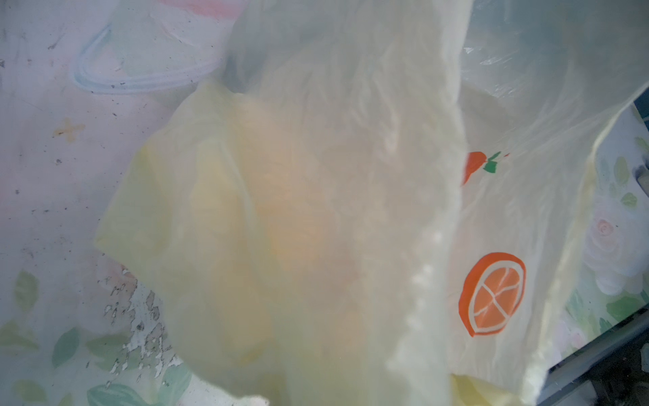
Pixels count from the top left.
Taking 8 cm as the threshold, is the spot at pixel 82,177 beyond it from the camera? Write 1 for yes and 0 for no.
1
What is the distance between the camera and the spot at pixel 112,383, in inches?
7.3 in
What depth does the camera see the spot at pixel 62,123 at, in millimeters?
212 mm
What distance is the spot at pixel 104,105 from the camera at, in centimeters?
22.2 cm
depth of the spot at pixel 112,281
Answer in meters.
0.197 m
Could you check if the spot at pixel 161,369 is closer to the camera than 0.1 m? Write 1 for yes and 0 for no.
0
